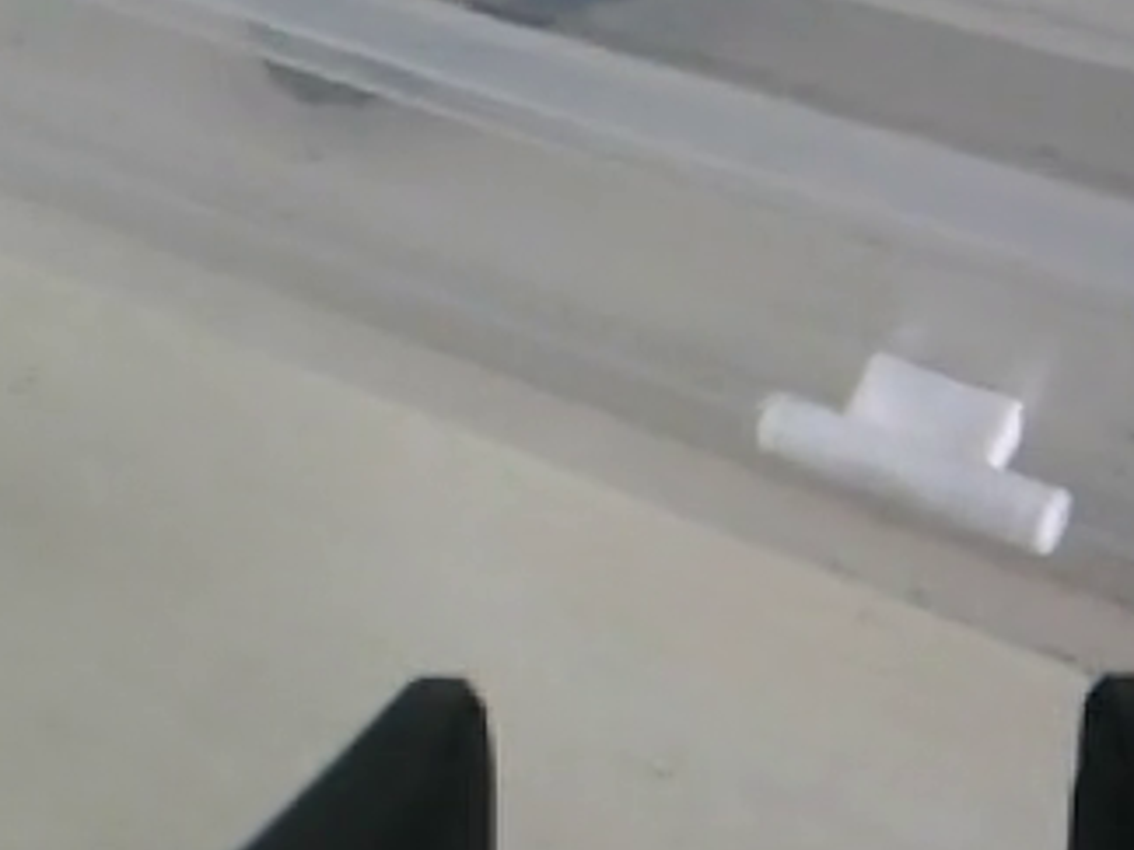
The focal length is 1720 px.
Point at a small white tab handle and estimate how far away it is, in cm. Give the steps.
Pixel: (922, 442)
Endpoints: (792, 395), (1069, 493)
Size in pixels = sqrt((1069 - 792)**2 + (493 - 395)**2) = 294 px
Real size ~ 2.8 cm
Distance = focal length * real size / size in pixels = 1720 * 2.8 / 294 = 16.4 cm
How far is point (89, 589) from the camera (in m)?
0.207
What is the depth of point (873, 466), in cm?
15.9
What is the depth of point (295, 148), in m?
0.220
